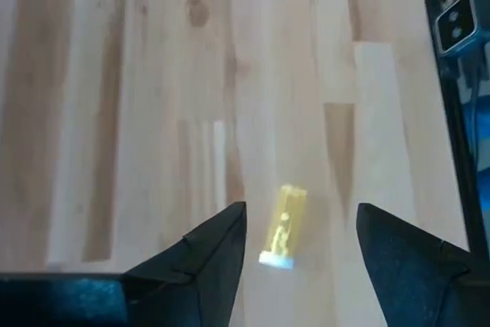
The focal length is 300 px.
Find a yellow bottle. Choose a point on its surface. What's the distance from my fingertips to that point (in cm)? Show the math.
Where the fingertips would meet: at (307, 217), depth: about 11.0 cm
Yellow bottle: at (275, 257), depth: about 24.4 cm
Forward = object depth - fingertip depth = 24.4 - 11.0 = 13.4 cm
Right of the fingertips: about -1.4 cm
Down from the fingertips: about 5.7 cm
Total distance = sqrt(forward^2 + right^2 + down^2) = sqrt(13.4^2 + (-1.4)^2 + 5.7^2) = 14.6 cm
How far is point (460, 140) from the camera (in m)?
0.300
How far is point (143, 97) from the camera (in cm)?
25.2
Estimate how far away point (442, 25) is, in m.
0.302
